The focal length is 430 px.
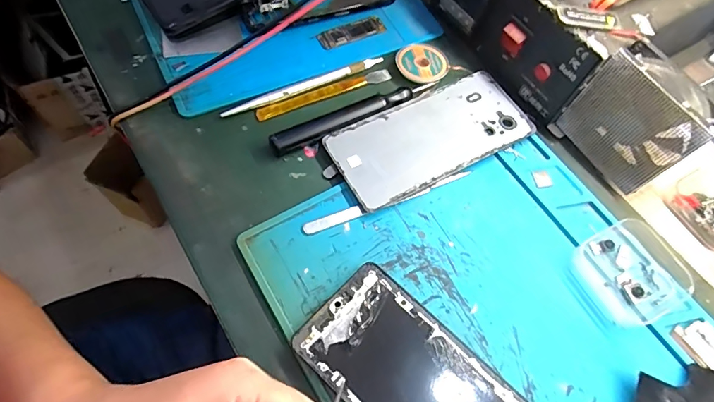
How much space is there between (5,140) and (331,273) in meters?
1.18

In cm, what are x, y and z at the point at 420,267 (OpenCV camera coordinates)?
(4.4, 4.6, 29.5)

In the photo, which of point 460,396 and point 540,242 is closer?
point 460,396

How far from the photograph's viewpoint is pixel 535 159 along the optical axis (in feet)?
1.12

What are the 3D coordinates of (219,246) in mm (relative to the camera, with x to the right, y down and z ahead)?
(-95, 32, 297)

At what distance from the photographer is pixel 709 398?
26.4 cm

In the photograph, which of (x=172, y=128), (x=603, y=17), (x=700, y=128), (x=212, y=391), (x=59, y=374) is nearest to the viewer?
(x=212, y=391)

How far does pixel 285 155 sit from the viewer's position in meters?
0.33

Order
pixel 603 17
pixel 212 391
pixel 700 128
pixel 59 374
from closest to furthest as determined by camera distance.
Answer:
pixel 212 391, pixel 59 374, pixel 700 128, pixel 603 17

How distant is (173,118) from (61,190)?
990 mm

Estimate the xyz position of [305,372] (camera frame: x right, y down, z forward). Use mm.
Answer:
(-30, 102, 253)

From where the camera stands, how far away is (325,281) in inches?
11.20

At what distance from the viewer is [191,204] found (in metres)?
0.30

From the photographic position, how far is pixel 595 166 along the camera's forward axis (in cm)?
34.5

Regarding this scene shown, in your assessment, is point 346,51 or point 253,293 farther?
point 346,51

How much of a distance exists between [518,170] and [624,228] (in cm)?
8.4

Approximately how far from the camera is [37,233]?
1.05 metres

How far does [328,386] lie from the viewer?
24.9 centimetres

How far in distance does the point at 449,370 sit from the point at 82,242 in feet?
3.53

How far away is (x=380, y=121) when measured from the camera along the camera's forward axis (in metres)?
0.34

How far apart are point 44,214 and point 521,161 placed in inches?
45.94

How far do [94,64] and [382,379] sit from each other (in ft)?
1.09

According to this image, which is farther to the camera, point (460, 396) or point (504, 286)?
point (504, 286)
